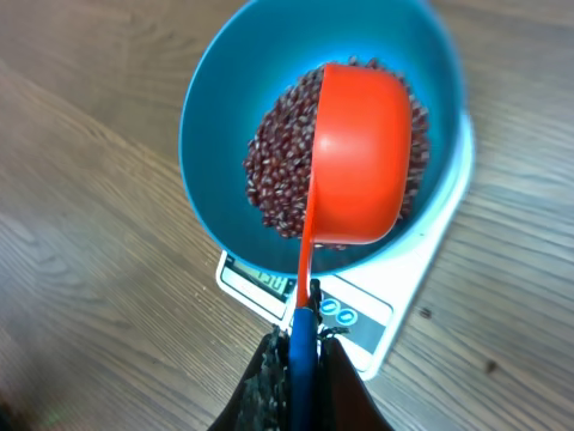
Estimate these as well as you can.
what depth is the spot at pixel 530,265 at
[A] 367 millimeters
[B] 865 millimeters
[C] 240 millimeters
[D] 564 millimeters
[C]
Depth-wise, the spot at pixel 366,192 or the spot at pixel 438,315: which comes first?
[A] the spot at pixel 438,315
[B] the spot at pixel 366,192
[B]
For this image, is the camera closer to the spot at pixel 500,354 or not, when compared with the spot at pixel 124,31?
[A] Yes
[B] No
[A]
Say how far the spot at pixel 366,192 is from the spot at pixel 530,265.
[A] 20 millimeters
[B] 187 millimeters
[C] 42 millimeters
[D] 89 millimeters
[B]
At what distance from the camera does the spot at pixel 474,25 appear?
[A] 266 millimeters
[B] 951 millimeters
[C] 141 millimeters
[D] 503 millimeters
[A]
